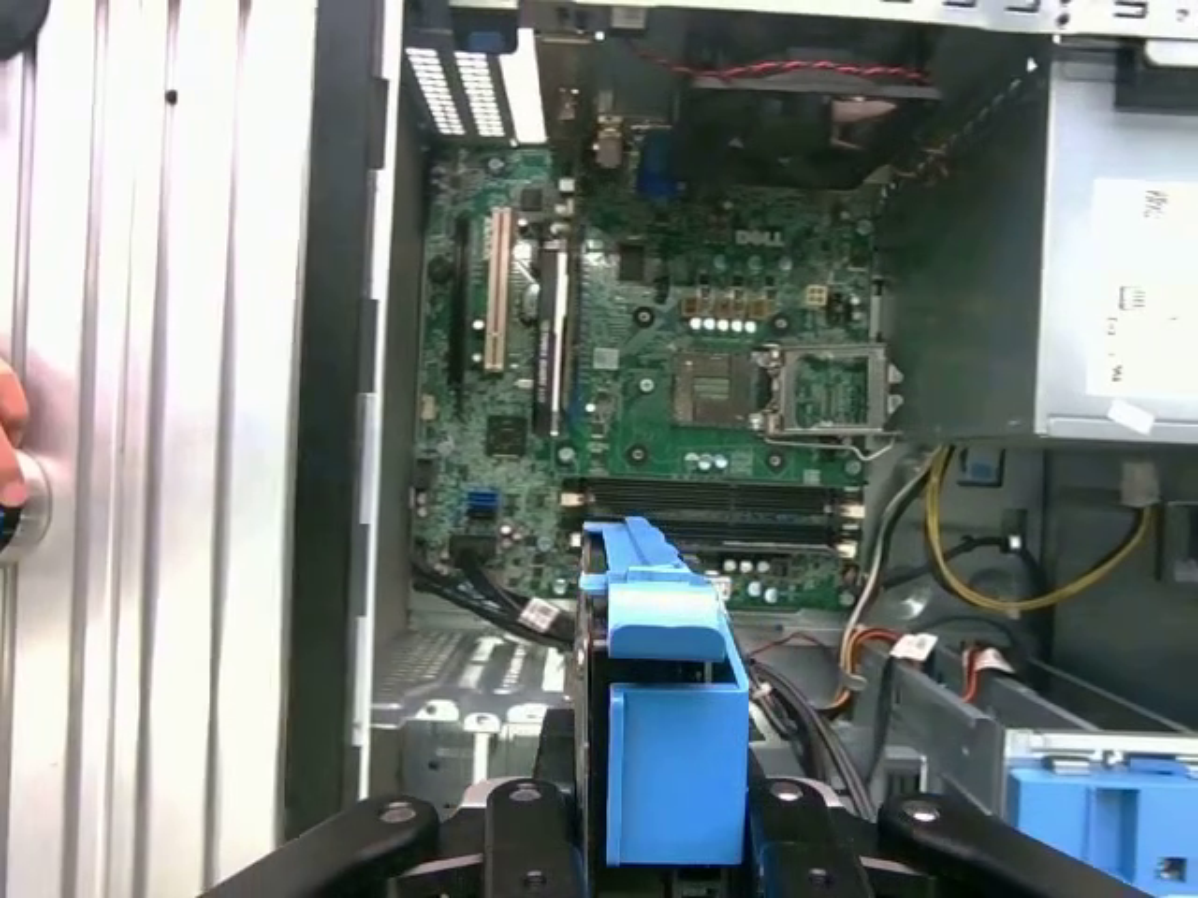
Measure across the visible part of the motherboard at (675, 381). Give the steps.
Physical size: about 24.5 cm
Opposite edges: (421, 365), (886, 395)
Size in pixels = sqrt((886 - 421)^2 + (395 - 365)^2) = 466 px
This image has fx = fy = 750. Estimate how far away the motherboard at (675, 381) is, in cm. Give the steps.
Distance from the camera = focal length * physical size / size in pixels = 750 * 24.5 / 466 = 39.4 cm
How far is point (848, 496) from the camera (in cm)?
39.7
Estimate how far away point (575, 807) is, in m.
0.12
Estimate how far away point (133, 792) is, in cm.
42.0
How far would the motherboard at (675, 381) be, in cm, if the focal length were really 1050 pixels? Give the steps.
Distance from the camera = focal length * physical size / size in pixels = 1050 * 24.5 / 466 = 55.2 cm
